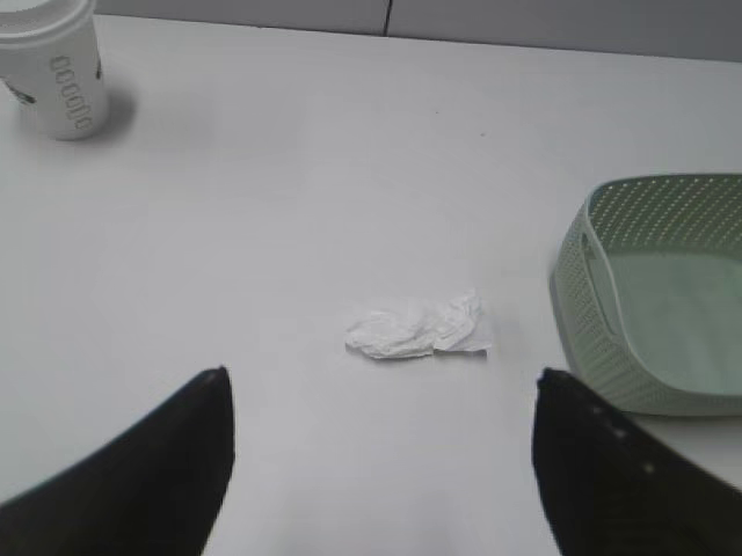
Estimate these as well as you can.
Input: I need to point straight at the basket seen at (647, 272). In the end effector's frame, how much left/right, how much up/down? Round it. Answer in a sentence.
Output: To line the gripper up with the basket seen at (647, 272) in its own frame, it should move 22cm to the right and 10cm down.
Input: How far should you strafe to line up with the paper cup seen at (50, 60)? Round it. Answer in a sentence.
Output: The lateral shift required before the jaws line up with the paper cup seen at (50, 60) is 22cm to the left.
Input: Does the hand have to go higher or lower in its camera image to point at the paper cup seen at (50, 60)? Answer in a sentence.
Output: Per the wrist feed, pointing the jaws at the paper cup seen at (50, 60) needs a move up.
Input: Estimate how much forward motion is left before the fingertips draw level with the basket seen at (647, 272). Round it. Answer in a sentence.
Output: Ignoring sideways offset, the basket seen at (647, 272) is ahead of the fingertips along the gripper's pointing direction by 34cm.
